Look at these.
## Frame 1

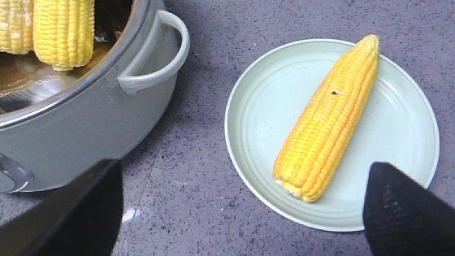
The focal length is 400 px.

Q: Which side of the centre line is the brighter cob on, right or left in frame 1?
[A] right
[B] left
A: A
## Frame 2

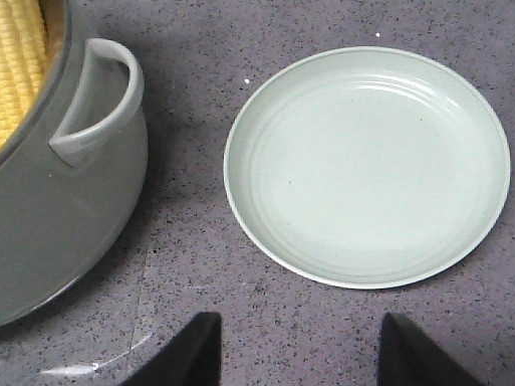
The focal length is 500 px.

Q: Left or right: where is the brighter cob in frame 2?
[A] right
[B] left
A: B
